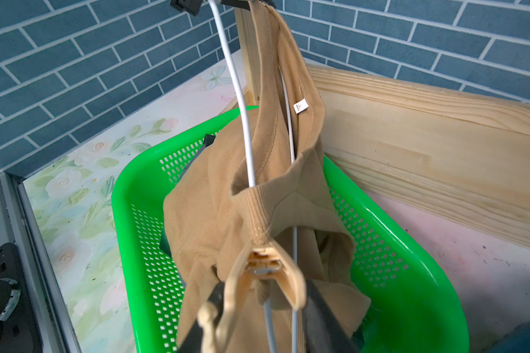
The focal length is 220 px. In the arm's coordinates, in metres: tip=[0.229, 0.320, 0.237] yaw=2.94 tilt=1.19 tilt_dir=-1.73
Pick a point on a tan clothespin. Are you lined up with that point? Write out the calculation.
Tan clothespin: pixel (252, 266)
Where the gripper would land if it went straight down: (260, 289)
Error right in the picture ≈ -0.004 m
Error up in the picture ≈ 0.008 m
Picture right, in the arm's axes = (cos(yaw), sin(yaw)) = (cos(2.94), sin(2.94)) = (-0.980, 0.200)
Picture up, in the arm's axes = (-sin(yaw), cos(yaw)) = (-0.200, -0.980)
Move = error right × picture right + error up × picture up = -0.004 × (-0.980, 0.200) + 0.008 × (-0.200, -0.980) = (0.002, -0.009) m
Target = tip + move = (0.229, 0.320) + (0.002, -0.009) = (0.231, 0.311) m
Distance to move = √(0.002² + (-0.009)²) = 0.009 m
Lined up (within 0.02 m)? 0.009 < 0.02, so yes
